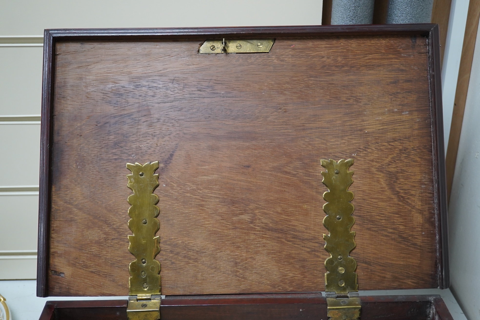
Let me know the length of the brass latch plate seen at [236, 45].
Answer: 8.3 cm
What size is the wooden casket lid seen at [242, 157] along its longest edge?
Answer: 45.7 cm
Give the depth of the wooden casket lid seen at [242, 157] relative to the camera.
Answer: 50.7 cm
